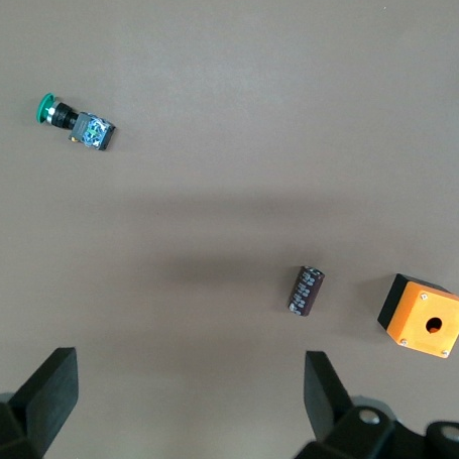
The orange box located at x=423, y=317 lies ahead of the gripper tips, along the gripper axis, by 31.1 cm.
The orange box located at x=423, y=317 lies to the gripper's right.
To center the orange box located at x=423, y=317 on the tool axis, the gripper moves 26.8 cm right and 10.1 cm down.
